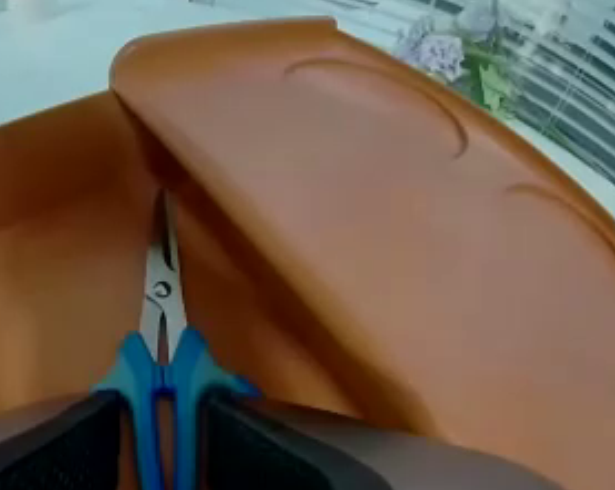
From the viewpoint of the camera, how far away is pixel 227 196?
0.094m

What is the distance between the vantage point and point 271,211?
95 millimetres

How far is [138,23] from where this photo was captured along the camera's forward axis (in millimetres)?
327

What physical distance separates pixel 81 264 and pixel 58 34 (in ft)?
1.150

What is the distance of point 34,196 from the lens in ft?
0.383

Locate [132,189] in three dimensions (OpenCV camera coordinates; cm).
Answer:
(-8.5, -2.8, 14.9)

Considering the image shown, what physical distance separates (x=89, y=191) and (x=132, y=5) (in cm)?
42.3

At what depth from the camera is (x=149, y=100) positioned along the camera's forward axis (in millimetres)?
115

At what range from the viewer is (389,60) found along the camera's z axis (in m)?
0.170

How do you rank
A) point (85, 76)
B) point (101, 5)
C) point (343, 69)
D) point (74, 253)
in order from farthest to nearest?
1. point (101, 5)
2. point (85, 76)
3. point (343, 69)
4. point (74, 253)

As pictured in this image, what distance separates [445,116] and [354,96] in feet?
0.150

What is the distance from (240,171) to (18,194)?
10.7cm

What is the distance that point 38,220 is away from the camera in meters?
0.123

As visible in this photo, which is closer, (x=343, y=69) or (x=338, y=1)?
(x=343, y=69)

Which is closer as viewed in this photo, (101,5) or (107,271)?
(107,271)

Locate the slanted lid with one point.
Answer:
(422, 258)

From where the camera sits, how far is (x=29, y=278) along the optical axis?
0.358 ft

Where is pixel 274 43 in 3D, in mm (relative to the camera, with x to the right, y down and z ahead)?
(-11, -99, 152)
